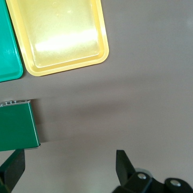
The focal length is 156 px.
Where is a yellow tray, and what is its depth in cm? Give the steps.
Position in the image: (59, 36)
Edges: (17, 39), (104, 23)
Size in pixels = √((104 - 17)² + (39 - 23)²) = 88 px
Actual size ≈ 26.4 cm
Depth = focal length · actual size / size in pixels = 156 · 26.4 / 88 = 46.8 cm
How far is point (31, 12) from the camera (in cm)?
47.2
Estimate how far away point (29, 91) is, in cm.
53.2
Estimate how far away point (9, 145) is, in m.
0.505
